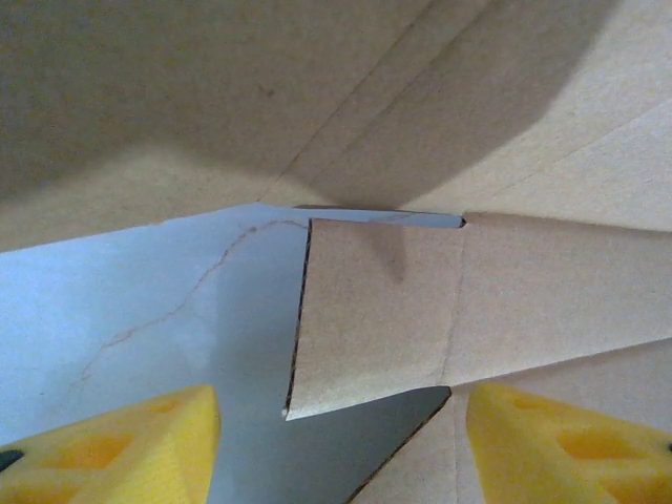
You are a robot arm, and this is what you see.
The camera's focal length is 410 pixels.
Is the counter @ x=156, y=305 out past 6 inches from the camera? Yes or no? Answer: No
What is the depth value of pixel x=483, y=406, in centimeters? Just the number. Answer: 8.4
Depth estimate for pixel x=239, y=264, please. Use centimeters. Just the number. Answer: 13.3
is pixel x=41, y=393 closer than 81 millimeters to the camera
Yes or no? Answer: No
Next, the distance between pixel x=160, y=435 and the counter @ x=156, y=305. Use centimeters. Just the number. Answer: 6.0
